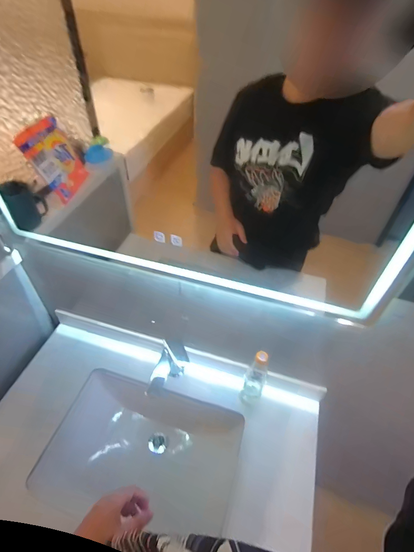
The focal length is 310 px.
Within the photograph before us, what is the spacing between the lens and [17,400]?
2.519ft

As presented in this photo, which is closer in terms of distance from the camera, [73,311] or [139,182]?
[73,311]

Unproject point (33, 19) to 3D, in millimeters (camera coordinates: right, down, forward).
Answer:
(-420, -621, 750)

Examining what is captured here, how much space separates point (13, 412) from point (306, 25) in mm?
1338

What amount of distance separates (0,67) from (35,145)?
18.1 centimetres

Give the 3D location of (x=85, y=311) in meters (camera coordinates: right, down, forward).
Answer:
(-0.397, 0.116, 1.013)

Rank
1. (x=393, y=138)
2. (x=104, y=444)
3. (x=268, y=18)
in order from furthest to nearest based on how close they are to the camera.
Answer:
(x=268, y=18) > (x=104, y=444) > (x=393, y=138)

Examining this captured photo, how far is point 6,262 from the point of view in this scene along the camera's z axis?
73.7 centimetres

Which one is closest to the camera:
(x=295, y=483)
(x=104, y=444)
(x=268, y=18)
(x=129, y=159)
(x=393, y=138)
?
(x=393, y=138)

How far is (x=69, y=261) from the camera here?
0.946 meters

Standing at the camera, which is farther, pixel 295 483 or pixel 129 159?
pixel 129 159

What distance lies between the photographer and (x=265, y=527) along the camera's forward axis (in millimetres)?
640

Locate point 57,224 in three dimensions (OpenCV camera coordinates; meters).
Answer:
(-0.423, -0.146, 0.873)

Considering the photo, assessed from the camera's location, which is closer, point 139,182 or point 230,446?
point 230,446

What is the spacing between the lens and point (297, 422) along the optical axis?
30.82 inches

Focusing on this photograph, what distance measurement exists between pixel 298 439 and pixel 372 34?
1.120 metres

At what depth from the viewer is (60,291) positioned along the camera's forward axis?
94.9cm

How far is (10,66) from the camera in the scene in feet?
2.401

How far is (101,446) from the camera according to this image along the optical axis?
846 mm

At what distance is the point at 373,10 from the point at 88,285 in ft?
3.777

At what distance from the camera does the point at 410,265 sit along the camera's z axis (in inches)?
18.10

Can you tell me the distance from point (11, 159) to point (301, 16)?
0.928m

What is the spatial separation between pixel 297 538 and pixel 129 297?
777mm
